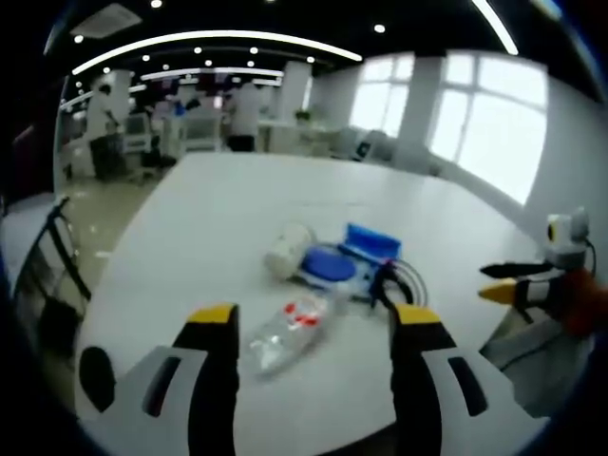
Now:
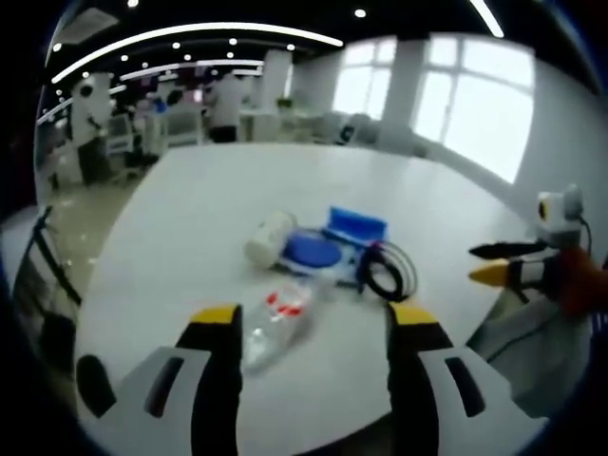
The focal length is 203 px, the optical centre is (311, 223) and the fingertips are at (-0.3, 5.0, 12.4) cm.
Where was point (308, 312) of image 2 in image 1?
[323, 323]
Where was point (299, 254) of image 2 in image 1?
[316, 267]
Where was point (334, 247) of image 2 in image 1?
[350, 262]
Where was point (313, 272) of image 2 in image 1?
[329, 285]
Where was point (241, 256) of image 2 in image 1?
[259, 266]
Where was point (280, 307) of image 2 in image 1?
[297, 317]
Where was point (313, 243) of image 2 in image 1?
[330, 258]
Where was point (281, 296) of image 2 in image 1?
[299, 307]
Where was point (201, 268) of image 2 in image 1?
[218, 274]
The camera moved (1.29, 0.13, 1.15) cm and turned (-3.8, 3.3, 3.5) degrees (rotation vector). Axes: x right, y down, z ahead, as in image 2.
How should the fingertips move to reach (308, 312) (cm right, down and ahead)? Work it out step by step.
In image 1: (323, 323)
Lens distortion: small
With the camera's turn undone = (323, 323) rotated by (3.8, -3.3, -3.5) degrees = (317, 306)
Parallax in x = 317 - 308 = 9 px, too small to triangulate
Depth ≈ 27.1 cm
Right of the camera ≈ -0.4 cm
Down from the camera ≈ 12.7 cm
Offset = (right, down, depth) - fingertips = (-0.4, 12.7, 27.1) - (-0.3, 5.0, 12.4) = (-0.1, 7.7, 14.7) cm
Would the fingertips close on that exact spot? no
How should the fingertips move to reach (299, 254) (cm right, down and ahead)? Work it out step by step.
In image 1: (316, 267)
Lens distortion: small
With the camera's turn undone = (316, 267) rotated by (3.8, -3.3, -3.5) degrees = (307, 253)
Parallax in x = 307 - 299 = 8 px, too small to triangulate
Depth ≈ 35.4 cm
Right of the camera = (x - centre x) * depth / focal length = (299 - 311) * 35.4 / 203 = -2.1 cm
Down from the camera = (y - centre y) * depth / focal length = (254 - 223) * 35.4 / 203 = 5.4 cm
Offset = (right, down, depth) - fingertips = (-2.1, 5.4, 35.4) - (-0.3, 5.0, 12.4) = (-1.8, 0.4, 23.0) cm
Would the fingertips close on that exact spot? no
